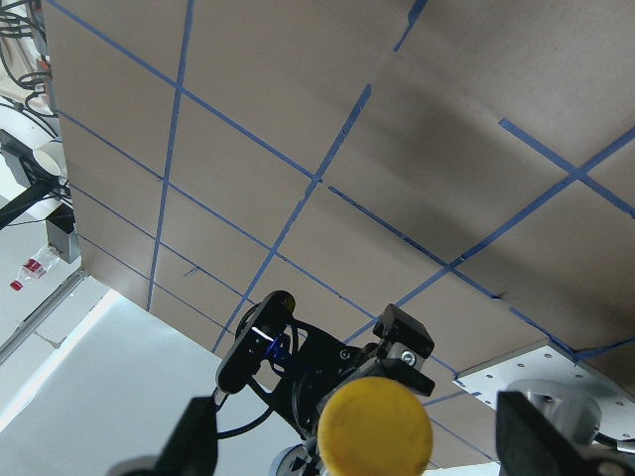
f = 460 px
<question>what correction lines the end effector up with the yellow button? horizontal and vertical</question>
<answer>0.7 centimeters to the right, 1.0 centimeters down</answer>
